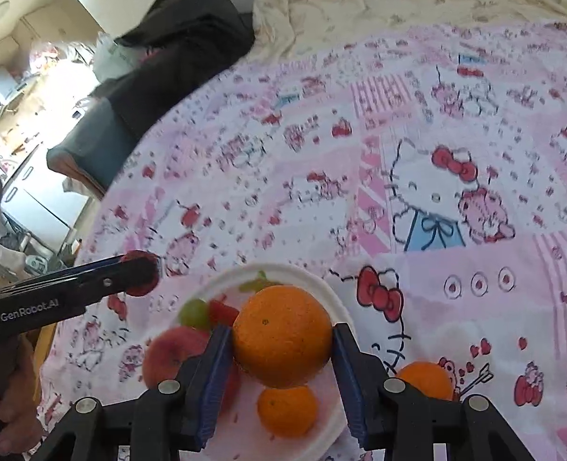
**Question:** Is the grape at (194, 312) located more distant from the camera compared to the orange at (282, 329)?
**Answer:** yes

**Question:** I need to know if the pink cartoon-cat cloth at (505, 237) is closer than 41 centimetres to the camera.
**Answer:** yes

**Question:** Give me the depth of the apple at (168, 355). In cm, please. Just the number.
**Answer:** 19.8

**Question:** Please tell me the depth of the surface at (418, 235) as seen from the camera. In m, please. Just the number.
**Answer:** 0.220

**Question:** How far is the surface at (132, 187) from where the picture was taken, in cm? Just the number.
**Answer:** 45.0

